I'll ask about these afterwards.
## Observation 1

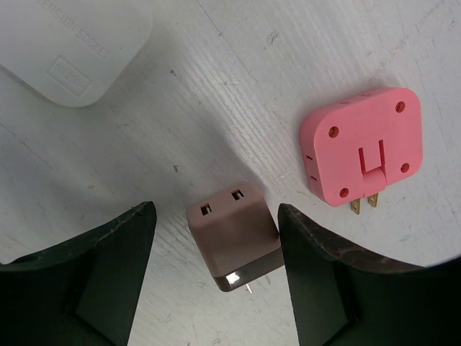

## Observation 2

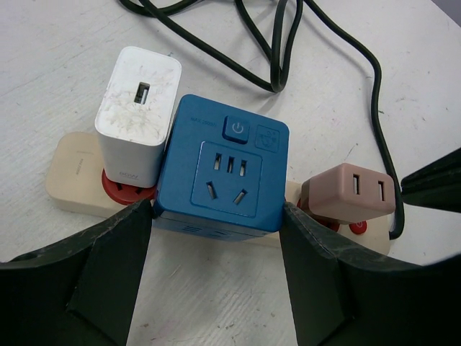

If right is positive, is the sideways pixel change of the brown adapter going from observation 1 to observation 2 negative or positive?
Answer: positive
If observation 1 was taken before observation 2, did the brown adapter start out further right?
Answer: no
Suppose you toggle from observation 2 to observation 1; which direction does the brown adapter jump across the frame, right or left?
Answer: left
